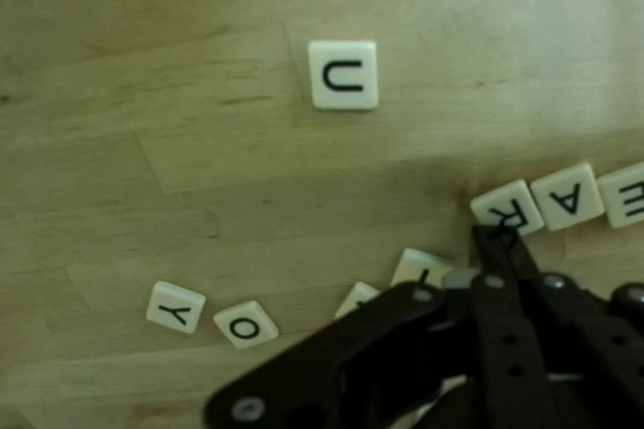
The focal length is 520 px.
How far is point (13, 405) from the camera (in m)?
0.237
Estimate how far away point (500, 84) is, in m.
0.148
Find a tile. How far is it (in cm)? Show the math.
Location: (564, 190)
Opposite edges: (539, 208), (597, 187)
Size in the image = sqrt((597 - 539)**2 + (208 - 187)**2) = 62 px
Real size ~ 1.9 cm
Distance from the camera = focal length * real size / size in the image = 520 * 1.9 / 62 = 15.9 cm
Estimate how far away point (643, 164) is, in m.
0.156
